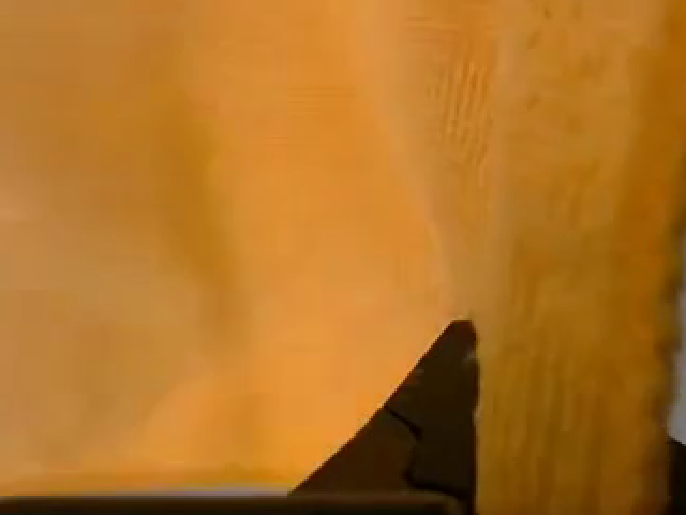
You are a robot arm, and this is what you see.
- Need depth of pixel x=354, y=9 from the camera. [millimeters]
- 137 mm.
- Is pixel x=397, y=400 in excess of 50 mm from the lens?
- Yes.
- From this vantage point, how far off is pixel x=123, y=458? [millimeters]
- 179 mm.
